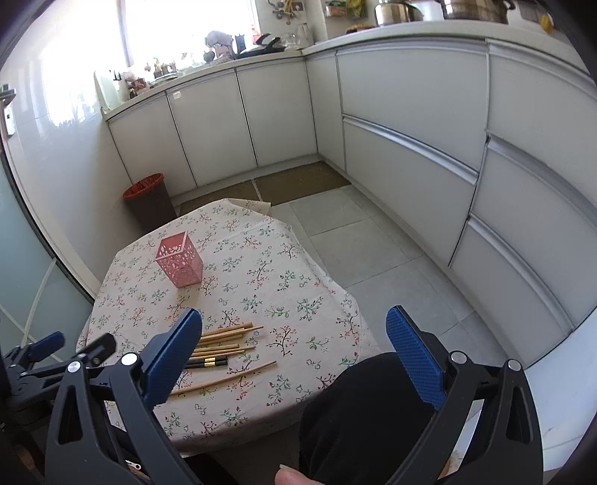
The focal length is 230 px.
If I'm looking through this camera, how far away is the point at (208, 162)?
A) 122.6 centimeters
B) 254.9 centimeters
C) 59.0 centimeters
A
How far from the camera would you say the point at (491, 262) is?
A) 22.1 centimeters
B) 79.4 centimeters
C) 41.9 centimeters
C
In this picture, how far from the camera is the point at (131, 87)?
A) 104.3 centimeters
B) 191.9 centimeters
A
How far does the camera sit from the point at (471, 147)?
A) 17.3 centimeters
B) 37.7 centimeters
B
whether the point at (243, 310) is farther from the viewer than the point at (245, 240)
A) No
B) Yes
A
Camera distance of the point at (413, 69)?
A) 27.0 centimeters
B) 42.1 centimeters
B
